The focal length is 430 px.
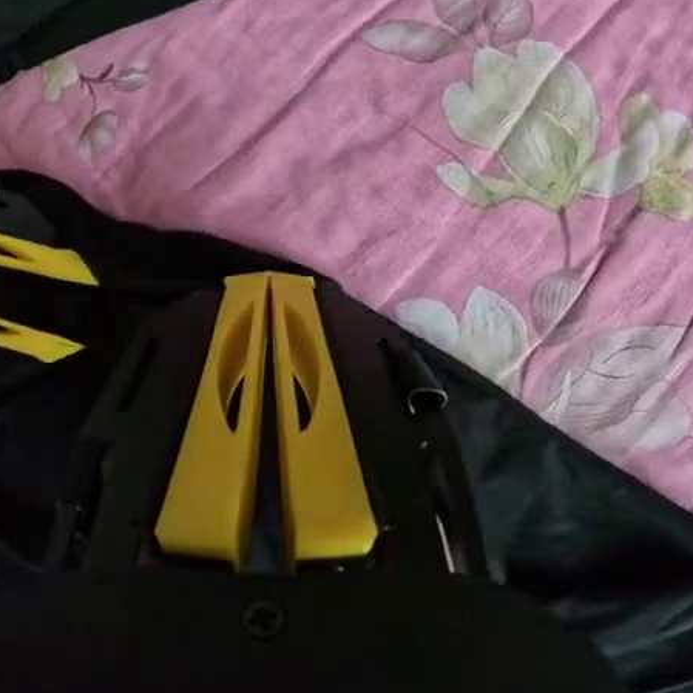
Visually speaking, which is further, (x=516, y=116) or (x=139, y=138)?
(x=139, y=138)

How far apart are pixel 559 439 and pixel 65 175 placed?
15.37 inches

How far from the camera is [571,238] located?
0.228 meters

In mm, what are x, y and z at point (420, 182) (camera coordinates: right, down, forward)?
(45, -92, 236)

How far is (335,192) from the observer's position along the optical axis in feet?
0.799

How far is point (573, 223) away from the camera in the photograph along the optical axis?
0.227 meters

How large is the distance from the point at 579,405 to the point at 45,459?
346 mm

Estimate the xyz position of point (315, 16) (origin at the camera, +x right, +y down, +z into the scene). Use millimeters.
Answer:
(-13, -229, 244)

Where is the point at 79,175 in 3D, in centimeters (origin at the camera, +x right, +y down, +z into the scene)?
(-20.6, -12.9, 27.2)

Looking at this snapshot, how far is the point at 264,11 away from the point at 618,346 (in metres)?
0.325

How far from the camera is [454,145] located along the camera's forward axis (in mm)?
232

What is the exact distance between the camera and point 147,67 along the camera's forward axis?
26.2 cm

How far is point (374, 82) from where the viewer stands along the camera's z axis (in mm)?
239

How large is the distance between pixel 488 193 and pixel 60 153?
12.83 inches

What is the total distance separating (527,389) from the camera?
238mm

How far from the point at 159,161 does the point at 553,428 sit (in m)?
0.302

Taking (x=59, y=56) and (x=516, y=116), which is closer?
(x=516, y=116)

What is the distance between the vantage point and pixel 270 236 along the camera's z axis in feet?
0.818

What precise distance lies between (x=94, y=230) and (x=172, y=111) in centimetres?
10.4

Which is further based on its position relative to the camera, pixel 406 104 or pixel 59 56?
pixel 59 56

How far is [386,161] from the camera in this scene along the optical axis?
239 millimetres
